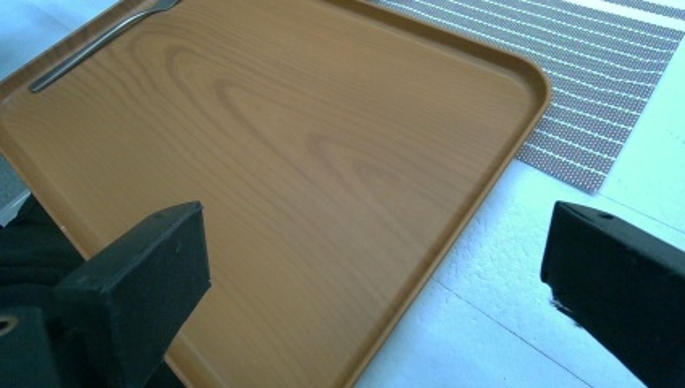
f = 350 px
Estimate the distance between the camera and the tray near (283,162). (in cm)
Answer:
~22.4 cm
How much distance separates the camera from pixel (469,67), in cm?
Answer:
~24.1 cm
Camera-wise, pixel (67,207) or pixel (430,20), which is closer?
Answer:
Pixel (67,207)
